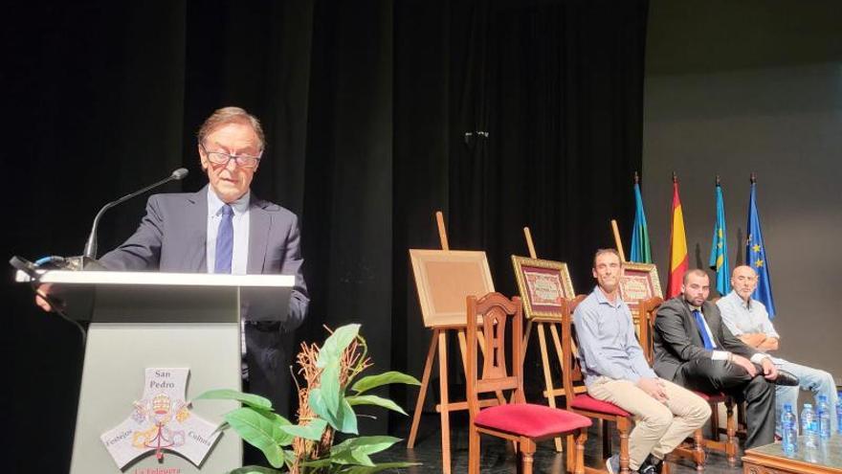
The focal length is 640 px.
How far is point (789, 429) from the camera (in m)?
2.682
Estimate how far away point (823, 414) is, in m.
2.950
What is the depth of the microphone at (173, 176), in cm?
145.1
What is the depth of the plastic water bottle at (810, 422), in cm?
284.8
